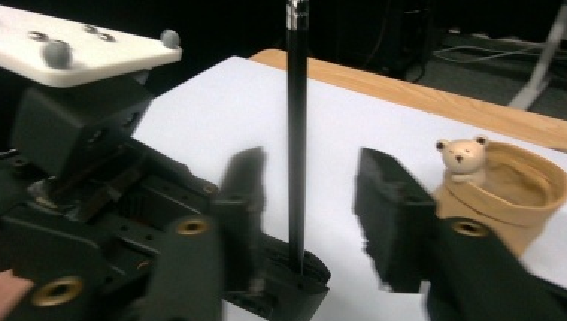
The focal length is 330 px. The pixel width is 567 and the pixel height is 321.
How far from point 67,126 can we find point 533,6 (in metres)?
2.273

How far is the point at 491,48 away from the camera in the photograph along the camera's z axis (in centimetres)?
184.8

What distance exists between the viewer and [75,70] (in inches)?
4.28

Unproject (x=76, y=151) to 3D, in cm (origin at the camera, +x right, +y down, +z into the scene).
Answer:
(-7.9, -0.3, 12.2)

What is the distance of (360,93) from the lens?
49.6 cm

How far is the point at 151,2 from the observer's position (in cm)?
112.3

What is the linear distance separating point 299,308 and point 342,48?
5.579 feet

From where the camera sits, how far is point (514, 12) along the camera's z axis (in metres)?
1.791

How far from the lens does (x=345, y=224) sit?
31.8 centimetres

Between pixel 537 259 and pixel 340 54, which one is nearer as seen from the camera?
pixel 537 259

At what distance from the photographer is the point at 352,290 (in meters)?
0.268

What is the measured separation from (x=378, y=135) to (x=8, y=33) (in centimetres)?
37.3

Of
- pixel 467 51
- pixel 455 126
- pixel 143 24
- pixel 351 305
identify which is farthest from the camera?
pixel 467 51

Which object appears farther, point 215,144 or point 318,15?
point 318,15

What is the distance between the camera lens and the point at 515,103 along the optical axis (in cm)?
138.9

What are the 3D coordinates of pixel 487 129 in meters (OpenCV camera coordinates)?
(0.270, -0.042, 0.432)

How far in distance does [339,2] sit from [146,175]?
5.084 feet

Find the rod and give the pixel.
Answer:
(297,130)
